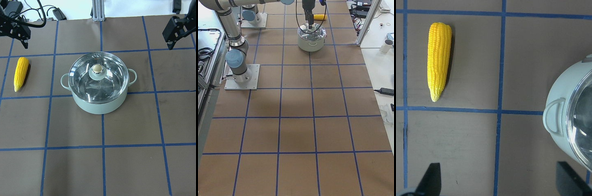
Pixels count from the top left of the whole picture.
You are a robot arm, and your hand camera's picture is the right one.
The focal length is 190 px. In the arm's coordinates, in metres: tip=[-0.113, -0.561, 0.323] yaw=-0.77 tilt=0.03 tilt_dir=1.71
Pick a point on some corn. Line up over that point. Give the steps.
Corn: pixel (439, 56)
Spot straight below the gripper: (490, 110)
Error right in the picture ≈ -0.116 m
Error up in the picture ≈ 0.130 m
Picture right, in the arm's axes = (cos(yaw), sin(yaw)) = (cos(-0.77), sin(-0.77)) = (0.718, -0.696)
Picture up, in the arm's axes = (-sin(yaw), cos(yaw)) = (0.696, 0.718)
Move = error right × picture right + error up × picture up = -0.116 × (0.718, -0.696) + 0.130 × (0.696, 0.718) = (0.007, 0.174) m
Target = tip + move = (-0.113, -0.561) + (0.007, 0.174) = (-0.106, -0.387) m
Distance to move = √(0.007² + 0.174²) = 0.174 m
Lined up before moving (within 0.02 m)? 0.174 ≥ 0.02, so no
